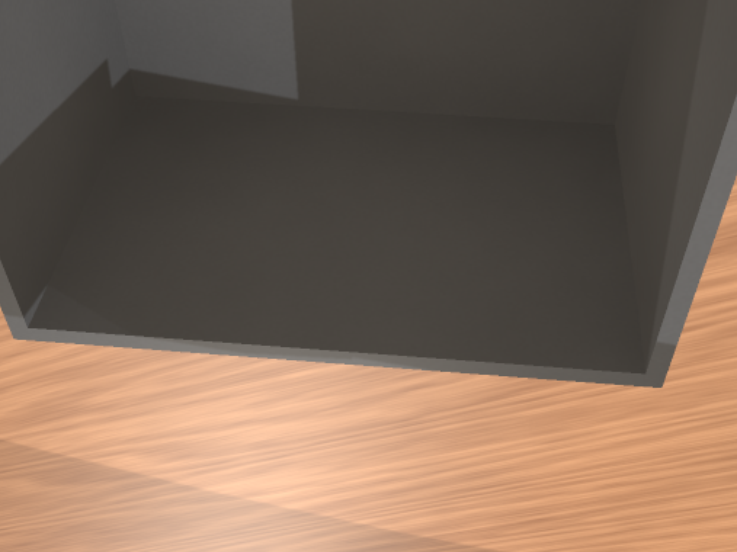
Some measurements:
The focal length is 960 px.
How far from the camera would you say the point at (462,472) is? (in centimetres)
29.4 centimetres
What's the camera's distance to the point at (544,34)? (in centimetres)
18.0 centimetres
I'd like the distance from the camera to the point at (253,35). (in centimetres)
18.7 centimetres
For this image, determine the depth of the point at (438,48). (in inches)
7.3 inches
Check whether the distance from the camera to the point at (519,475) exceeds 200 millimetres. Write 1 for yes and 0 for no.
1
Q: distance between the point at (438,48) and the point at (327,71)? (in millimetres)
23 millimetres
